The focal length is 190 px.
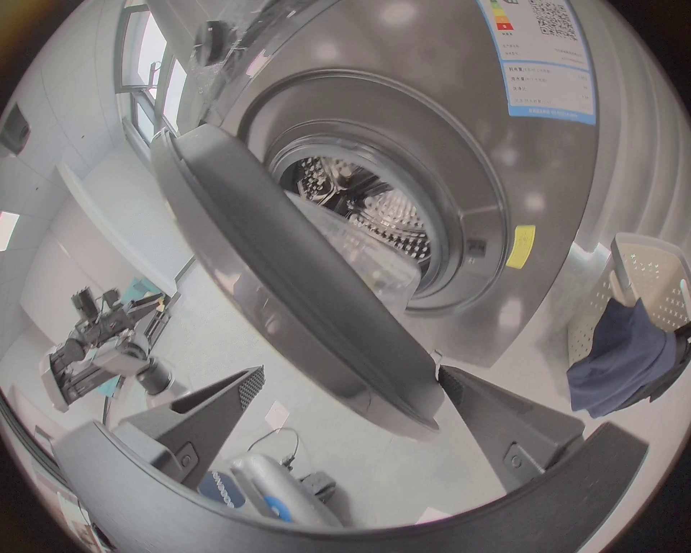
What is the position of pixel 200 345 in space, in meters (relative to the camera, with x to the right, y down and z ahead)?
(-1.126, 0.540, 1.173)

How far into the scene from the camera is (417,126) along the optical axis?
12.0 cm

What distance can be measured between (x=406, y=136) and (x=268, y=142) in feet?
0.61

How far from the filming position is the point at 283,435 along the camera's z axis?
0.55 meters

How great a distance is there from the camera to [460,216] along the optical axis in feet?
0.55

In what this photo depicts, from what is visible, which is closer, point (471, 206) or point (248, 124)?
point (471, 206)

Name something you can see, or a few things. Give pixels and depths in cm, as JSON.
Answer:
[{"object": "drum", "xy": [359, 195], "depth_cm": 60.0}]

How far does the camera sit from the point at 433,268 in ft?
0.82

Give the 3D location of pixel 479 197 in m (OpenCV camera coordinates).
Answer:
(0.119, -0.070, 0.139)

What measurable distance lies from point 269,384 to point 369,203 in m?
0.85

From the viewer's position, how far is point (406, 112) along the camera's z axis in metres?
0.11

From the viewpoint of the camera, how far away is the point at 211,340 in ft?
3.76

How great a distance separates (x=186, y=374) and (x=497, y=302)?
1.77 metres

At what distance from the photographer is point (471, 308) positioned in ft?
0.87

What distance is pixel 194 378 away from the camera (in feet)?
3.17

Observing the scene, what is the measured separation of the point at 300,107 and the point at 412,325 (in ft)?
1.52

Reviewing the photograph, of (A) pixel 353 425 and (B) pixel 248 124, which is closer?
(B) pixel 248 124

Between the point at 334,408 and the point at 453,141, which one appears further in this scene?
the point at 334,408
